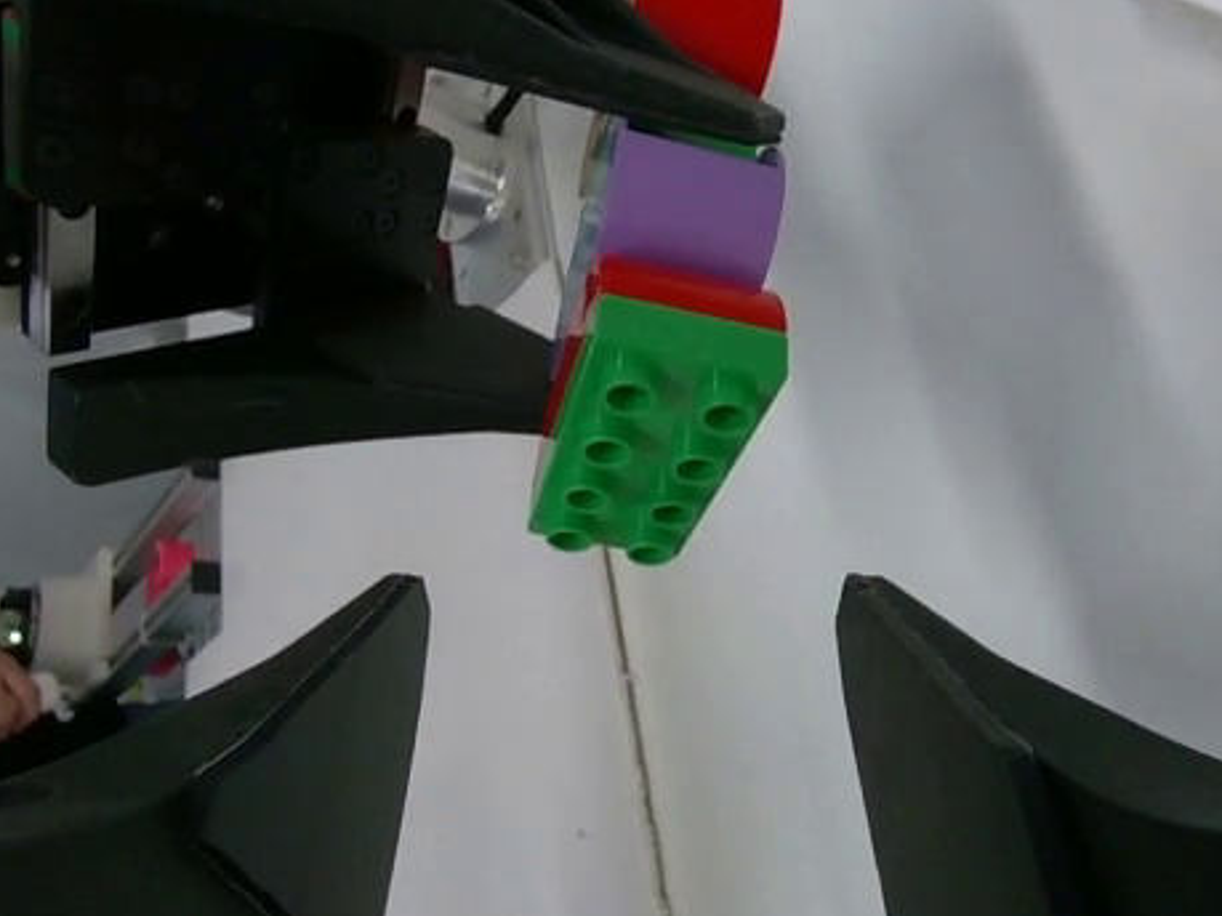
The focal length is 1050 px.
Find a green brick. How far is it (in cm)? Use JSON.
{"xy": [672, 390], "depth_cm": 17.3}
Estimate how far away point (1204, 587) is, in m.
0.282
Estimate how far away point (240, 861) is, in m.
0.083
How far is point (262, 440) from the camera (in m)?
0.208
